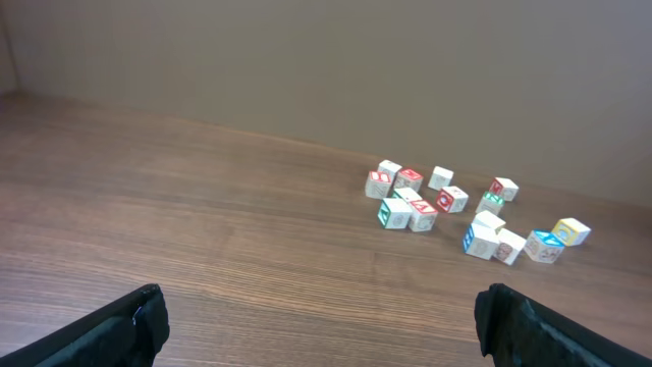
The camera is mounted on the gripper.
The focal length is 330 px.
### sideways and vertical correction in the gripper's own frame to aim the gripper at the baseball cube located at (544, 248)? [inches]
Shift 11 in to the right and 7 in down.

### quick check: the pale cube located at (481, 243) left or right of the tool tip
Right, no doubt.

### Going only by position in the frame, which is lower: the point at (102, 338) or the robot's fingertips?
The point at (102, 338) is lower in the frame.

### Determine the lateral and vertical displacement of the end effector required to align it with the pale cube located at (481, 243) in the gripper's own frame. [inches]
In the gripper frame, pointing the fingers straight at the pale cube located at (481, 243) calls for a shift of 8 in to the right and 7 in down.

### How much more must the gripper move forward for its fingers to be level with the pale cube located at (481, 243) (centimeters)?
I'd say 26 cm.

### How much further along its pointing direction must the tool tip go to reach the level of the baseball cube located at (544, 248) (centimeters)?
27 cm or so.

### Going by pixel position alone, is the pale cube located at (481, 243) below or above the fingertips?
The pale cube located at (481, 243) appears above the fingertips in the frame.

